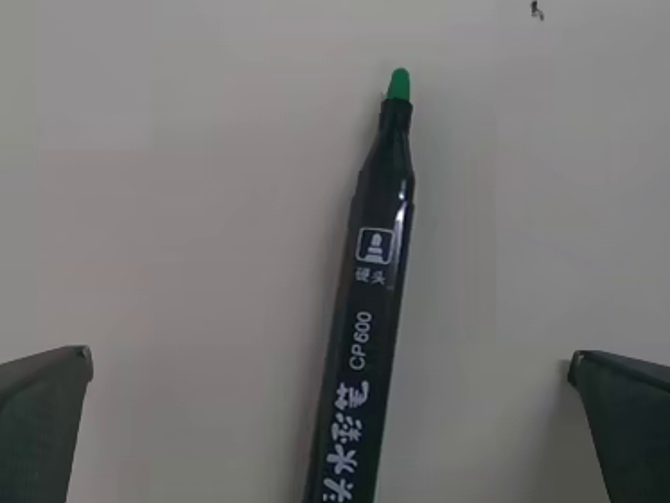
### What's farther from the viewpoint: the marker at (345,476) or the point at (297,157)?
The point at (297,157).

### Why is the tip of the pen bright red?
The tip is actually green, not red.

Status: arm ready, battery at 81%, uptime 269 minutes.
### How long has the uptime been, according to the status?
269 minutes

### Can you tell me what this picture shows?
A dark-bodied marker with white lettering lies on a plain pale surface, with dark gripper fingers poking in at the left and right edges.

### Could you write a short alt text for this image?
An uncapped marker resting on a light surface between two dark gripper fingers.

